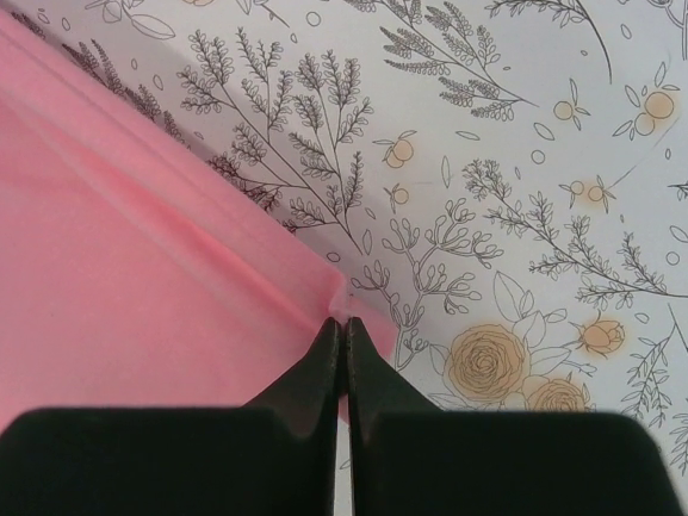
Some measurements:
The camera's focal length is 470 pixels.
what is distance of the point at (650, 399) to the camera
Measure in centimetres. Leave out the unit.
22.1
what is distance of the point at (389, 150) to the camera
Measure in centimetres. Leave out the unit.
21.2
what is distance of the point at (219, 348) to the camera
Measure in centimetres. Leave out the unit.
20.6
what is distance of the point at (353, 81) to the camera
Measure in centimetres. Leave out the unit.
20.9
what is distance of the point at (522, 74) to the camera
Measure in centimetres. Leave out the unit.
20.7
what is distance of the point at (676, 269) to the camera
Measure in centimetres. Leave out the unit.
21.4
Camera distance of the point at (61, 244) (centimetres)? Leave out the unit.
20.8
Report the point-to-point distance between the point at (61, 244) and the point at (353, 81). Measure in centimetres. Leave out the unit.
14.9
